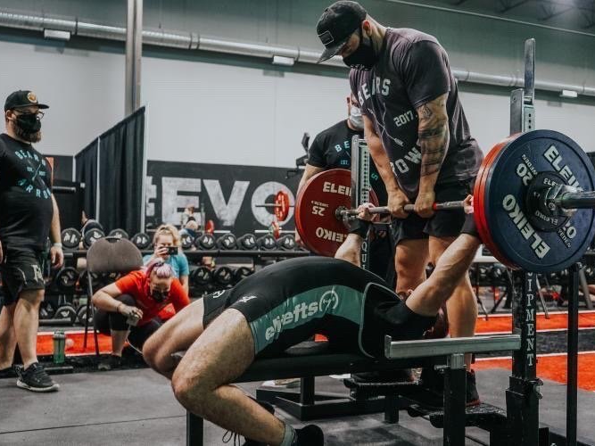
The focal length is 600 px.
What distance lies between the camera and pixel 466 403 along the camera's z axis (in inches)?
77.4

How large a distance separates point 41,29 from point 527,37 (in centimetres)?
795

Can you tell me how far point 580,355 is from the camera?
4048 millimetres

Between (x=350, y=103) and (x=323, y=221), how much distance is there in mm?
668

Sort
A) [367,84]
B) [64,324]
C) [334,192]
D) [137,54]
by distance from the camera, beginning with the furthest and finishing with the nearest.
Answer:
1. [137,54]
2. [64,324]
3. [334,192]
4. [367,84]

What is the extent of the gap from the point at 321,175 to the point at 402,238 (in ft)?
1.96

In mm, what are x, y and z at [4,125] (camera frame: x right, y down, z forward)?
(-3853, -1282, 7944)

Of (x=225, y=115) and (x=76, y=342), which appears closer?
(x=76, y=342)

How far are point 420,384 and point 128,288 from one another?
1986mm

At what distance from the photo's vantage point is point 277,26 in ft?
30.6

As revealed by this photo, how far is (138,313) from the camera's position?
3.29 m

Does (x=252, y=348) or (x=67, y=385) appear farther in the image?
(x=67, y=385)

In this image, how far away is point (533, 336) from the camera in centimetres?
178

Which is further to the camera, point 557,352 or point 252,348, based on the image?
point 557,352

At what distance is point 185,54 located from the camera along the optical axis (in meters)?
8.94

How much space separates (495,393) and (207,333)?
1.78m

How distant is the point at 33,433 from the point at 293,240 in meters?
4.16

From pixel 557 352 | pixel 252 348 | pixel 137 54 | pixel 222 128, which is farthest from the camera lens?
pixel 222 128

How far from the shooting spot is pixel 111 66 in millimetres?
8572

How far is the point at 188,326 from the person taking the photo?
6.07 ft

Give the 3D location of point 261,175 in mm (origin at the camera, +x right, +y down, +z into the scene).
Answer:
(-551, -736, 9322)

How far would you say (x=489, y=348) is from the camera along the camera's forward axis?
1628mm

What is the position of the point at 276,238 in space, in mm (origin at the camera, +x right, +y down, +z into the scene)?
(-254, 193, 7478)
